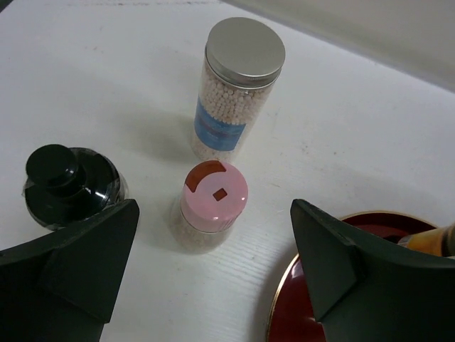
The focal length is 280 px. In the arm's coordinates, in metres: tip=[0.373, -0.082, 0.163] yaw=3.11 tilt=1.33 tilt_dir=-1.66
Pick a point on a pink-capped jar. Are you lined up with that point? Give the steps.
Pink-capped jar: pixel (209, 204)
Going straight down, the gripper lands at: (184, 253)
Gap right in the picture ≈ 0.005 m
Gap up in the picture ≈ 0.014 m
Picture right, in the arm's axes = (cos(yaw), sin(yaw)) = (cos(3.11), sin(3.11)) = (-1.000, 0.032)
Picture up, in the arm's axes = (-sin(yaw), cos(yaw)) = (-0.032, -1.000)
Move = gap right × picture right + gap up × picture up = 0.005 × (-1.000, 0.032) + 0.014 × (-0.032, -1.000) = (-0.005, -0.014) m
Target = tip + move = (0.373, -0.082) + (-0.005, -0.014) = (0.368, -0.096) m
Length of the move = √((-0.005)² + (-0.014)²) = 0.015 m
Lined up (within 0.02 m)? 0.015 < 0.02, so yes
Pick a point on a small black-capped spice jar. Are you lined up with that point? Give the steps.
Small black-capped spice jar: pixel (73, 182)
Going straight down, the gripper lands at: (184, 253)
Gap right in the picture ≈ -0.076 m
Gap up in the picture ≈ 0.013 m
Picture right, in the arm's axes = (cos(yaw), sin(yaw)) = (cos(3.11), sin(3.11)) = (-1.000, 0.032)
Picture up, in the arm's axes = (-sin(yaw), cos(yaw)) = (-0.032, -1.000)
Move = gap right × picture right + gap up × picture up = -0.076 × (-1.000, 0.032) + 0.013 × (-0.032, -1.000) = (0.076, -0.015) m
Target = tip + move = (0.373, -0.082) + (0.076, -0.015) = (0.449, -0.097) m
Length of the move = √(0.076² + (-0.015)²) = 0.077 m
Lined up (within 0.02 m)? 0.077 ≥ 0.02, so no
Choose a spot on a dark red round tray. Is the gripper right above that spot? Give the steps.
Dark red round tray: pixel (293, 323)
Going straight down, the gripper lands at: (184, 253)
Gap right in the picture ≈ 0.109 m
Gap up in the picture ≈ -0.065 m
Picture right, in the arm's axes = (cos(yaw), sin(yaw)) = (cos(3.11), sin(3.11)) = (-1.000, 0.032)
Picture up, in the arm's axes = (-sin(yaw), cos(yaw)) = (-0.032, -1.000)
Move = gap right × picture right + gap up × picture up = 0.109 × (-1.000, 0.032) + (-0.065) × (-0.032, -1.000) = (-0.107, 0.068) m
Target = tip + move = (0.373, -0.082) + (-0.107, 0.068) = (0.266, -0.014) m
Length of the move = √((-0.107)² + 0.068²) = 0.127 m
Lined up (within 0.02 m)? 0.127 ≥ 0.02, so no
